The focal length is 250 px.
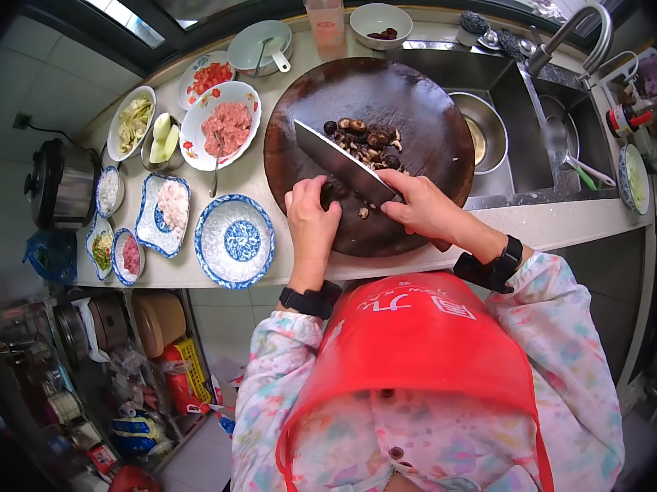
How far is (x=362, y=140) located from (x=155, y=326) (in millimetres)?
1366

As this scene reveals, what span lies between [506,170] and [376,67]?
0.485m

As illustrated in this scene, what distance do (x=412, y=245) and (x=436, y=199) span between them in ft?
0.543

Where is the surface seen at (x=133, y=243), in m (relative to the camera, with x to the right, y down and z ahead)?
(-0.513, -0.002, 0.516)

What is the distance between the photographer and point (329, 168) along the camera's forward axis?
15.77 inches

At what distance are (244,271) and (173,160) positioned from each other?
33.0cm

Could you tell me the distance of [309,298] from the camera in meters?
0.334

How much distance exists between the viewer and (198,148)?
1.497ft

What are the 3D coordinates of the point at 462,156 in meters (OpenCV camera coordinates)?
(0.240, -0.160, 0.384)

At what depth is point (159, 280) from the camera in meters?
0.541

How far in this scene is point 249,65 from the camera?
443 millimetres

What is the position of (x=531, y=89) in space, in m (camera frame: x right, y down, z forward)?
(0.525, -0.399, 0.390)

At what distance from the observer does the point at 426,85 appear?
391 mm

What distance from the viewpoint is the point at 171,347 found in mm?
1211

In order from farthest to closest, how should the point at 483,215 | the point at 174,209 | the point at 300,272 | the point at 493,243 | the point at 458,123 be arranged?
1. the point at 174,209
2. the point at 483,215
3. the point at 458,123
4. the point at 300,272
5. the point at 493,243

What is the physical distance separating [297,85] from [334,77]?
0.241 feet

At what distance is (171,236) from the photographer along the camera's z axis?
0.511 metres

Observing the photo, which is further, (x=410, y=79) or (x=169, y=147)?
(x=169, y=147)

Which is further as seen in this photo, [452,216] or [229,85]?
[229,85]

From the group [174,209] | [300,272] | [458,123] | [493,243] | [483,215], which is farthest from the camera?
[174,209]

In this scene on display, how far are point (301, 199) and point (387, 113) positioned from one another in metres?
0.231

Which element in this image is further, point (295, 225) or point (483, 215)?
point (483, 215)

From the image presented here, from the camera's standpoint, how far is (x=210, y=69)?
46.3 centimetres
